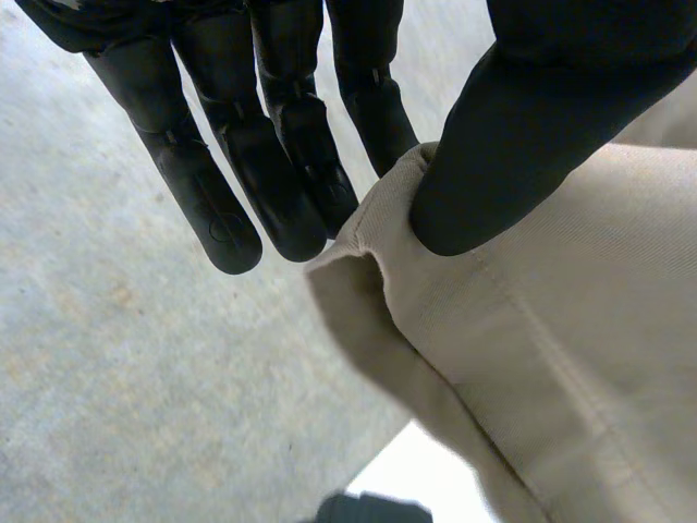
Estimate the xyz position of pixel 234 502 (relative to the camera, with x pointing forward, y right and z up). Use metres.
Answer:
(0.572, -0.155, -0.320)

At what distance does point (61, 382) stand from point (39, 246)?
6.89 inches

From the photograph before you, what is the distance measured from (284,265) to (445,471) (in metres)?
0.346

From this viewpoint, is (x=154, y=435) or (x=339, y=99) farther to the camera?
(x=339, y=99)

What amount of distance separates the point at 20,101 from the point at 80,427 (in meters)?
0.428

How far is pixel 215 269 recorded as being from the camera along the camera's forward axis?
60.2cm

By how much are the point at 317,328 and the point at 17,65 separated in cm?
53.4

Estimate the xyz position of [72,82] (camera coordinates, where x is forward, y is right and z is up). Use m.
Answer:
(0.576, -0.377, 0.249)

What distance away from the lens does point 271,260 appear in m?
0.628

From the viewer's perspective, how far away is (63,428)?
0.525m

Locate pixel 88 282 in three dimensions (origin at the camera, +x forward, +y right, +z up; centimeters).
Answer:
(55.3, -34.0, -2.3)

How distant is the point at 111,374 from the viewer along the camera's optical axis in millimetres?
547

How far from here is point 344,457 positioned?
2.046 ft

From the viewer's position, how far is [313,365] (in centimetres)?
62.6

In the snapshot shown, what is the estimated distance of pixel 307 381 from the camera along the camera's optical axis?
0.621 metres

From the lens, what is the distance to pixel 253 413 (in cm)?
59.3

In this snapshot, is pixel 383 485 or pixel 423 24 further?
pixel 423 24

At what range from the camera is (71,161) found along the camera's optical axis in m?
0.564

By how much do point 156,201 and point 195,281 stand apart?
124mm

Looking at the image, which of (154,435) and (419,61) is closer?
(154,435)

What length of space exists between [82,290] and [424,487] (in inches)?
19.37
